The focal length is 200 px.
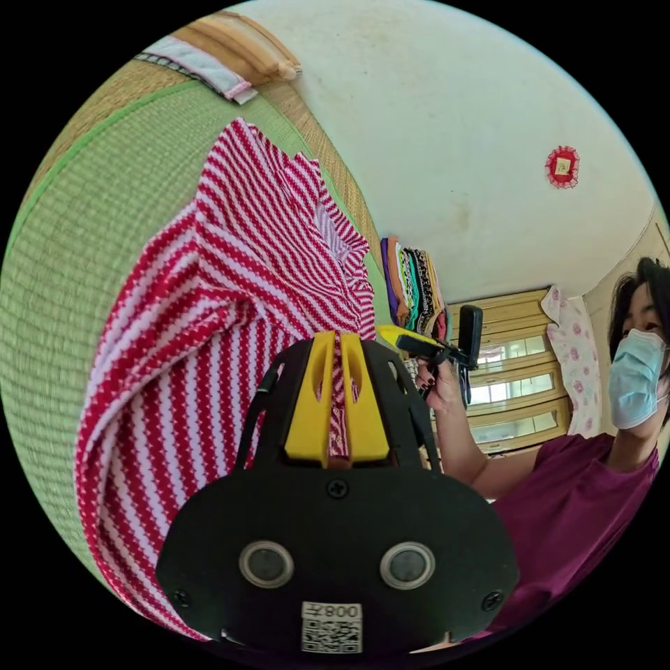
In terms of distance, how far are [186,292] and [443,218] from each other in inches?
58.09

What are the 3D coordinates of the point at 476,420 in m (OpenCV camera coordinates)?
(1.716, 0.981, 1.925)

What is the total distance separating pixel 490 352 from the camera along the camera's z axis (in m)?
1.996

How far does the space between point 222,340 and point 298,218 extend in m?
0.285

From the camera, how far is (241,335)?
199mm

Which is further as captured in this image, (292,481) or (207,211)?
(207,211)

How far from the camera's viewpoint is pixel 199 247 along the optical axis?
0.490ft

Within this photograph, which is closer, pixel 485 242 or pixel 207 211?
pixel 207 211

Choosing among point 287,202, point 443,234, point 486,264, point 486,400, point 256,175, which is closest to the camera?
point 256,175

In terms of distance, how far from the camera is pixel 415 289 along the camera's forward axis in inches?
44.59

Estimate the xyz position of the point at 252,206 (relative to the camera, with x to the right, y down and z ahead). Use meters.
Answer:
(-0.122, -0.194, 0.229)

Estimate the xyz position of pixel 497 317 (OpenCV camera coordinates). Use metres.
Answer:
(2.034, -0.294, 1.977)

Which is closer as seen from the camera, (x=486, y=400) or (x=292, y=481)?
(x=292, y=481)

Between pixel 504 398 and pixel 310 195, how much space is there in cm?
277.5

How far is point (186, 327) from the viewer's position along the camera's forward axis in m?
0.134

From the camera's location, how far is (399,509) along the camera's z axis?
4.1 centimetres

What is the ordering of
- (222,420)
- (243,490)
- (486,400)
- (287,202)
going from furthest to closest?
1. (486,400)
2. (287,202)
3. (222,420)
4. (243,490)

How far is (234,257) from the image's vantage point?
0.186 m

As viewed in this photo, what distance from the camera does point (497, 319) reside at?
1.973m

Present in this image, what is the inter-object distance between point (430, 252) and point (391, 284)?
634 millimetres

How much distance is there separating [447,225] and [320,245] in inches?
49.43

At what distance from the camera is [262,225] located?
0.250 meters

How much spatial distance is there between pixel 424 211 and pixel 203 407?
142.0 centimetres
